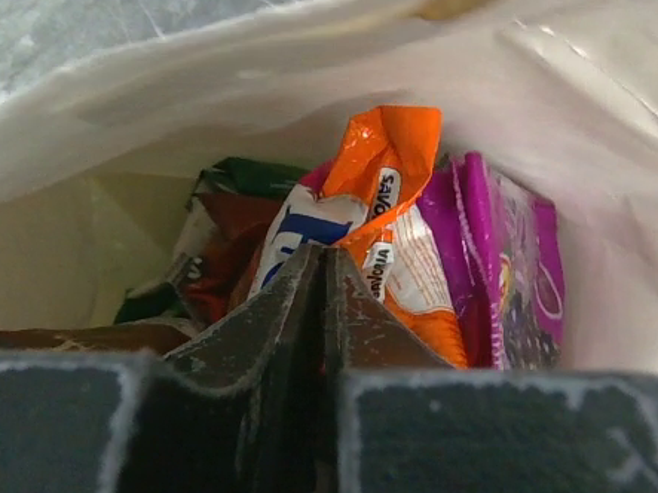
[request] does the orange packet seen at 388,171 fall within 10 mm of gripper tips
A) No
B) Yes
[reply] A)
